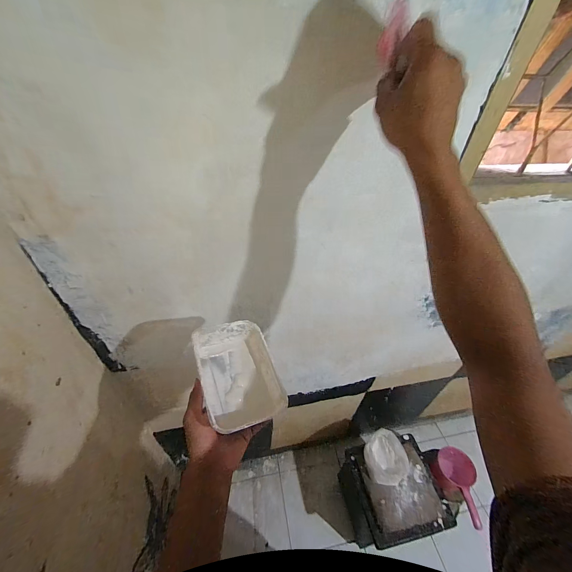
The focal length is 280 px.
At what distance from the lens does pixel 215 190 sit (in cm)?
43.9

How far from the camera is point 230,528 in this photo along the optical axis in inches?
43.79

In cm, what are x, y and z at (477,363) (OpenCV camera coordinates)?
(20.7, 8.4, 29.9)

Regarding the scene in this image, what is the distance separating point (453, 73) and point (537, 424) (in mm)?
331

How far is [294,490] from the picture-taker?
1.238m

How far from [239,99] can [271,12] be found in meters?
0.095

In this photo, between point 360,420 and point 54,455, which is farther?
point 360,420

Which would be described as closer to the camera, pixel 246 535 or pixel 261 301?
pixel 261 301

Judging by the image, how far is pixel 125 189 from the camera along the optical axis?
401mm

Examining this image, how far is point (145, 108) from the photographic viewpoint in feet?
1.155

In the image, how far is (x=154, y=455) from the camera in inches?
34.74

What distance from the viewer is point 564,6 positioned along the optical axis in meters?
0.528

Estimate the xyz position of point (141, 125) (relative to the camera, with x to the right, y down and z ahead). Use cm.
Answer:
(-18.8, -21.0, 36.1)

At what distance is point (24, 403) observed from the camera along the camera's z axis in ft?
1.344

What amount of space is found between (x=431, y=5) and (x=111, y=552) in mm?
1088

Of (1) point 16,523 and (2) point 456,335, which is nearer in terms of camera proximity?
(2) point 456,335

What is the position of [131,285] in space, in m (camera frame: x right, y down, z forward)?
(-0.293, 0.000, 0.526)

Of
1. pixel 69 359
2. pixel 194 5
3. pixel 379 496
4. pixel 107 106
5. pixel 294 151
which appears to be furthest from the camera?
pixel 379 496

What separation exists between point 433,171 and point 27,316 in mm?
596

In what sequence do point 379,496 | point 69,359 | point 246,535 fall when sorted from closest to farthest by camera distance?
point 69,359 < point 379,496 < point 246,535

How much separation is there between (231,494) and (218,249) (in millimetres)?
1195

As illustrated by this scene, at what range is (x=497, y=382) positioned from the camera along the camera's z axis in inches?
11.08

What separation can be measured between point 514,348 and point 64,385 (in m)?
0.675
